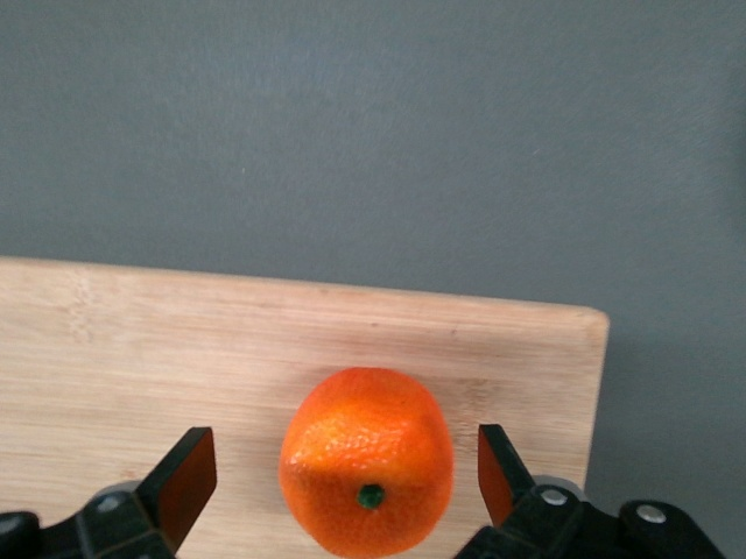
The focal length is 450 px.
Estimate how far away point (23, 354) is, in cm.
20.8
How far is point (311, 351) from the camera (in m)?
0.21
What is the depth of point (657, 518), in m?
0.09
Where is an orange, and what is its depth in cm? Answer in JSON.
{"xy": [367, 460], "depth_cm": 15.1}
